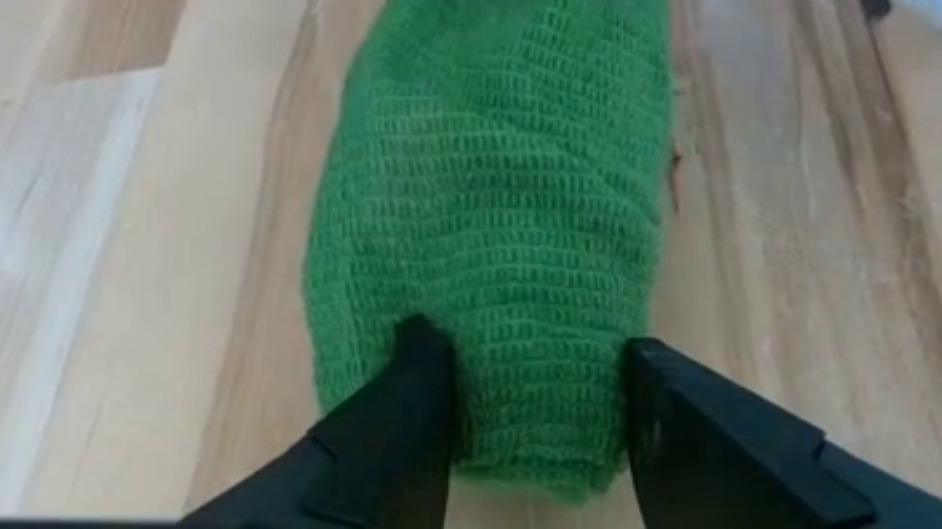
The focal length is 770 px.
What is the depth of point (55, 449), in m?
0.140
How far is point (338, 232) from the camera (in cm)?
10.8
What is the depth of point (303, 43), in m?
0.183
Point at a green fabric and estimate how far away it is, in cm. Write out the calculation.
Location: (499, 149)
Opposite edges: (331, 153), (657, 210)
Size in pixels = √((657 − 331)² + (210 − 153)²) = 331 px
Physical size ≈ 4.9 cm
Distance from the camera = focal length × physical size / size in pixels = 770 × 4.9 / 331 = 11.4 cm
